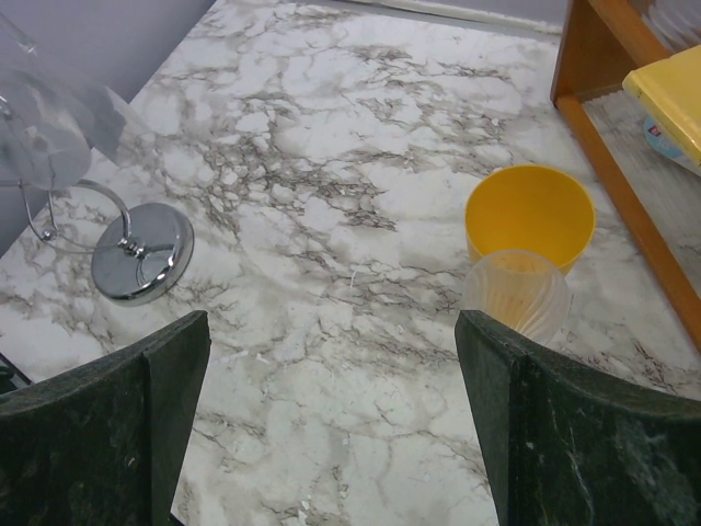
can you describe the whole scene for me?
two dark gripper fingers reach in over a white and grey marble-patterned surface. a yellow cup and a clear cup sit close together on the right, near a wooden shelf unit with a yellow item on it. on the left there's a chrome stand with clear cups or glasses on it.
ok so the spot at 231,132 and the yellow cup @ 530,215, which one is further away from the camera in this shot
the spot at 231,132
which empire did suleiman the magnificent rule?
the ottoman empire
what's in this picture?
a gripper's view of a marble-patterned surface with some cups, a shiny metal stand and part of a wooden shelf.
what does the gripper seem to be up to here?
it looks like it's handling cups on a counter, maybe to stack them or put them on the metal rack.
